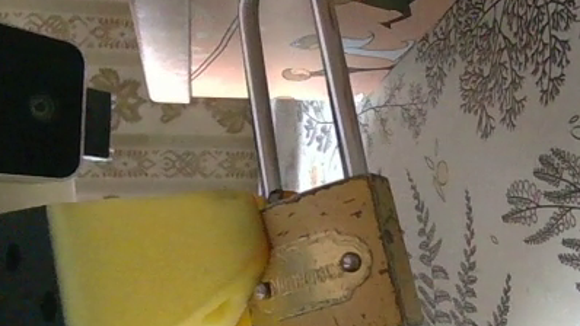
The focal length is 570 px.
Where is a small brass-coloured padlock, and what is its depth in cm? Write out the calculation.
Pixel: (335, 288)
Edge pixels: (261, 283), (404, 247)
Apparent span = √((404 - 261)² + (283 - 247)²) = 147 px
Real span ≈ 2.3 cm
Distance = focal length × real span / apparent span = 570 × 2.3 / 147 = 8.9 cm
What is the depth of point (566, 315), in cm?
11.1
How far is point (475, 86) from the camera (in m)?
0.144
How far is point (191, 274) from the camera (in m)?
0.085
